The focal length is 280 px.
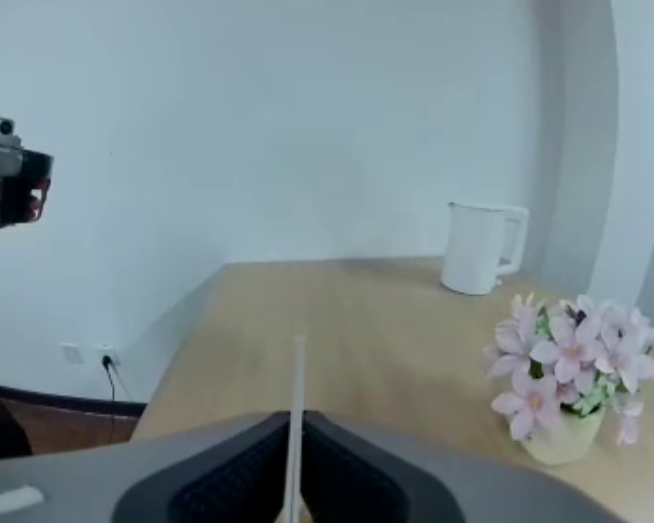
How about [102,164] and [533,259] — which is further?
[533,259]

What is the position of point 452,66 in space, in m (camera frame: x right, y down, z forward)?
(0.420, -0.635, 0.803)

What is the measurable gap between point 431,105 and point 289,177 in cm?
51.4

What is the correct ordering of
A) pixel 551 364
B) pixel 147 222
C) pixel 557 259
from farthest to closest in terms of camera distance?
pixel 557 259 > pixel 147 222 > pixel 551 364

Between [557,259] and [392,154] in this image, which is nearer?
[392,154]

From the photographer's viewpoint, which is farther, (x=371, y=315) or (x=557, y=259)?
(x=557, y=259)

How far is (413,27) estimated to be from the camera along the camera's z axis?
0.749 metres

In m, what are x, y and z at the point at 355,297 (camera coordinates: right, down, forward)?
(0.070, 0.088, 0.696)

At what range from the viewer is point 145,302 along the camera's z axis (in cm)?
92.9

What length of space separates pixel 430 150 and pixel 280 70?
0.530 meters

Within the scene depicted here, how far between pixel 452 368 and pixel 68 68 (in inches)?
53.91

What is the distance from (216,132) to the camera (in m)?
0.786

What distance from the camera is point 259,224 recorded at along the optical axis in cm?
89.3

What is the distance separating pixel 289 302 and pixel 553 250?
1.110 meters

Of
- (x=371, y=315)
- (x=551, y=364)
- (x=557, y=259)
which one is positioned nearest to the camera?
(x=551, y=364)

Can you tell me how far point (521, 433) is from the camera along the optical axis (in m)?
0.217

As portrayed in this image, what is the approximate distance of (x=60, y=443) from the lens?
89.2cm

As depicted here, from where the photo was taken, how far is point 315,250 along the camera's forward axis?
94.4 centimetres

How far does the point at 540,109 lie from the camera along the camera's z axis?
0.875 meters

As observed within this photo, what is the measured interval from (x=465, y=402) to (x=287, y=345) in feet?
1.009

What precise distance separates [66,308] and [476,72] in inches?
70.68

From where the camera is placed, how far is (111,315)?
92.8cm

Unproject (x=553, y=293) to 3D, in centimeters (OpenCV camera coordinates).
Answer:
(65.8, 8.4, 71.2)
